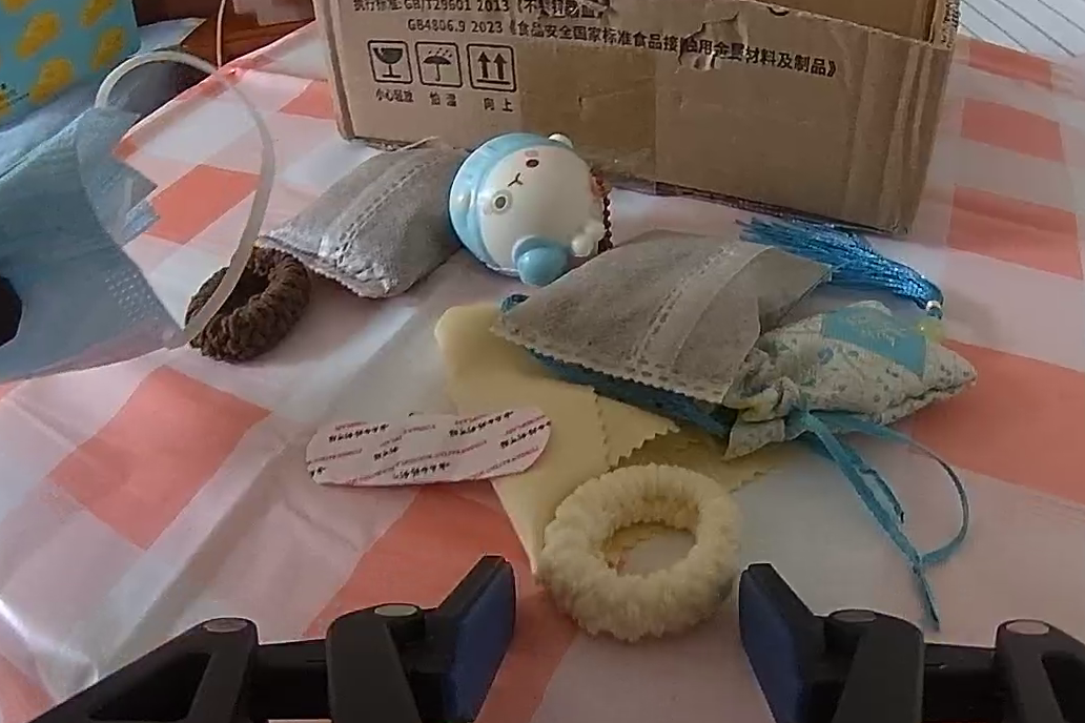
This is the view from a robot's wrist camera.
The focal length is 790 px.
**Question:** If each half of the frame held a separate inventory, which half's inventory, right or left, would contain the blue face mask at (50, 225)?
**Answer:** left

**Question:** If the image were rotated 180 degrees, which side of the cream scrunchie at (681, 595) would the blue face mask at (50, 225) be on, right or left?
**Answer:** right

